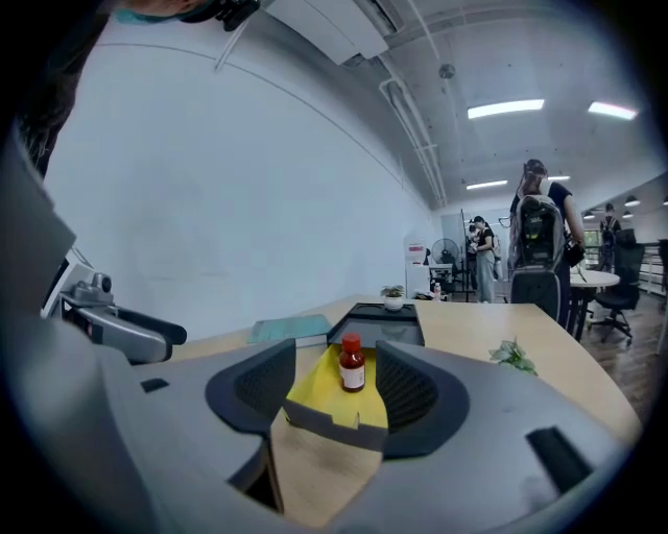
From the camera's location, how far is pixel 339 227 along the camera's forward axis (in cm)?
107.5

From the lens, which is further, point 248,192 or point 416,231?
point 416,231

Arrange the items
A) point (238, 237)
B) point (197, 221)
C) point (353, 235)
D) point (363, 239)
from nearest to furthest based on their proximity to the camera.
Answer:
point (197, 221) → point (238, 237) → point (353, 235) → point (363, 239)

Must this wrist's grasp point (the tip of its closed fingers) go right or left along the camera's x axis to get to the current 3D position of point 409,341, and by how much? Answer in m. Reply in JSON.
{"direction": "right", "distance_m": 0.166}

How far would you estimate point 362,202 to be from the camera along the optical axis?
134.9 centimetres

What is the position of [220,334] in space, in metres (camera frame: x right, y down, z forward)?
(-0.429, 0.264, 0.488)

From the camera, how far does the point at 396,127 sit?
2.251 m

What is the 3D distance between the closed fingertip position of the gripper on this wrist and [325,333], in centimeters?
36.1

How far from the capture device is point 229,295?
53.7 centimetres

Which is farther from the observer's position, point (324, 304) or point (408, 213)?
point (408, 213)

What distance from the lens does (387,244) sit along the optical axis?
1.726 meters

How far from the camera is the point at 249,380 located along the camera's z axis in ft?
0.198

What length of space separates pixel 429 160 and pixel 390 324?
3.587 metres

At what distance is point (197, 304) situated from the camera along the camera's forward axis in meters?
0.448

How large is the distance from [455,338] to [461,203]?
18.373 ft

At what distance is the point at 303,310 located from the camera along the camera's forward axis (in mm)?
799

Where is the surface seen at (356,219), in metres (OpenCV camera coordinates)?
(0.174, -0.363, 1.244)

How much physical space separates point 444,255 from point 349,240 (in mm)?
4317

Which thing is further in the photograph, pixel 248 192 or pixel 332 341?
pixel 248 192

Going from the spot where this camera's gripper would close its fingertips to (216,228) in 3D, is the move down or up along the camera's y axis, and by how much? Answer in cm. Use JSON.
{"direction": "up", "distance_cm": 18.8}

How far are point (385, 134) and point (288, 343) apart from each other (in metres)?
3.166

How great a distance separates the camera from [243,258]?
0.591m

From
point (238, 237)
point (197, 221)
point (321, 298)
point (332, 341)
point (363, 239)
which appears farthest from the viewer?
point (363, 239)

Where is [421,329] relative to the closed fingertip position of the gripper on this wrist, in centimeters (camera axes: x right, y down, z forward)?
(20.1, 9.4, 20.9)

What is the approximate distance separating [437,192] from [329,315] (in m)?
5.040

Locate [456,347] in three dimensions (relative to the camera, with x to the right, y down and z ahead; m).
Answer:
(0.313, 0.216, 0.319)

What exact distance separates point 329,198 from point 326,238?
284mm
